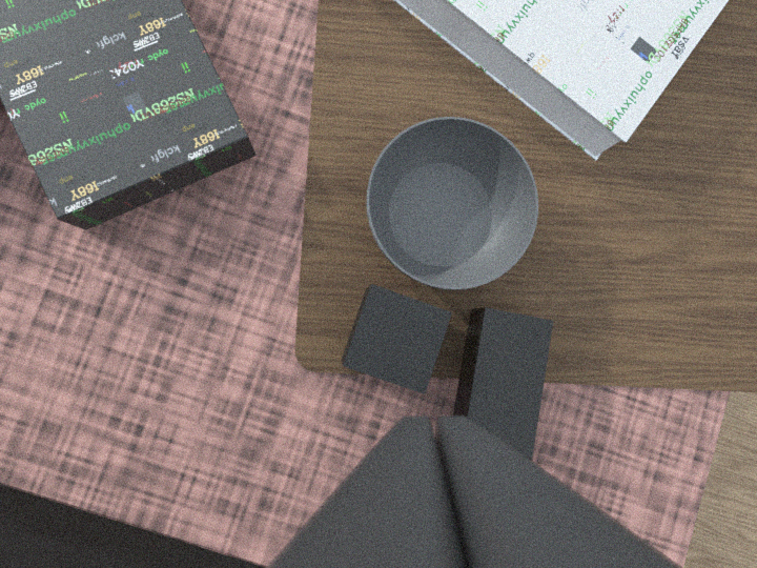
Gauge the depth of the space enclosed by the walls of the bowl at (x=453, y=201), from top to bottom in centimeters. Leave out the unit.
3.1

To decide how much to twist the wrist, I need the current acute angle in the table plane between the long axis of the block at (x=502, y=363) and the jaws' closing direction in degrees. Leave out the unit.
80

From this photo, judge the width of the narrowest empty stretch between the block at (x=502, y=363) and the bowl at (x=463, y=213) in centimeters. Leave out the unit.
1.3

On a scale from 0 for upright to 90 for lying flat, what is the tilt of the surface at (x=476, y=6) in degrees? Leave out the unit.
90

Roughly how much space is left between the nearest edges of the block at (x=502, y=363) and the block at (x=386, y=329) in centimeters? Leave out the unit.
2.1

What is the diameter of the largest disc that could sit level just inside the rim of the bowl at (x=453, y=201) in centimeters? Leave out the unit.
9.0

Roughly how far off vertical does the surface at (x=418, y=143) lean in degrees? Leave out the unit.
28

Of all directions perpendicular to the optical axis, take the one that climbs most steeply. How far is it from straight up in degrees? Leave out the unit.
83

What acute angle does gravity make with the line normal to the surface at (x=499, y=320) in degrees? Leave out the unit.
0

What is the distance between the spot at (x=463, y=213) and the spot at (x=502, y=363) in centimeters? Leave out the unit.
9.1

